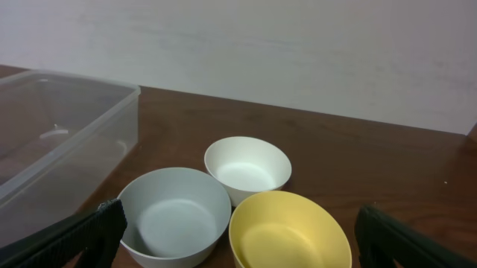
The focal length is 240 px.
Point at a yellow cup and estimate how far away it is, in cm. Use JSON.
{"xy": [287, 235], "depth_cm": 29.1}
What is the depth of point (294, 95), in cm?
59.5
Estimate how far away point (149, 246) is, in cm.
25.8
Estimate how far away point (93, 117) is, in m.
0.40
